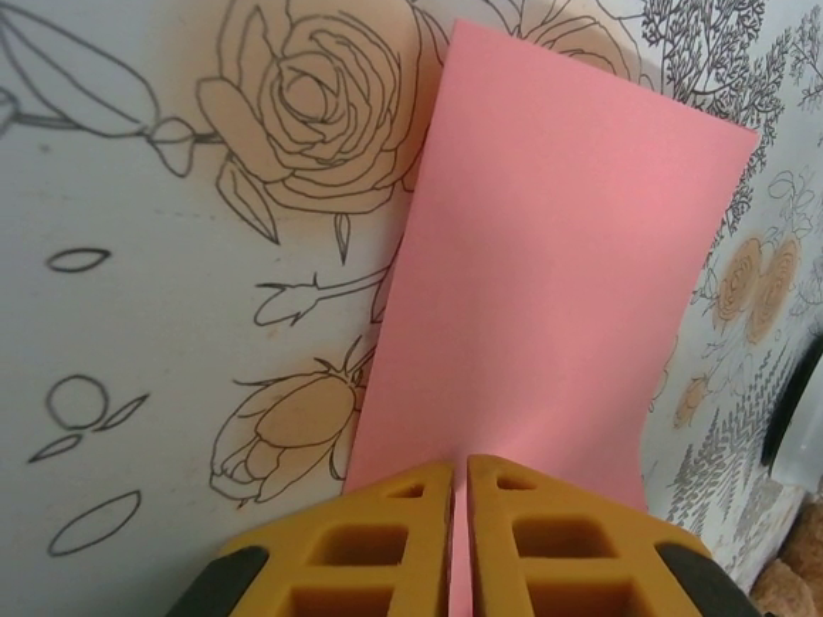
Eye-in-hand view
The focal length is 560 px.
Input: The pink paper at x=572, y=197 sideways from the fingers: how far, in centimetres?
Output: Right 1.6cm.
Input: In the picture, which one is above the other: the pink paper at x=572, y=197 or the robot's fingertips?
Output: The pink paper at x=572, y=197.
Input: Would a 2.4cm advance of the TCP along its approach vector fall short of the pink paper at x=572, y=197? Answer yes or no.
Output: No.
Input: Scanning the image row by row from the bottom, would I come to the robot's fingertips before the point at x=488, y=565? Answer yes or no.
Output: No.
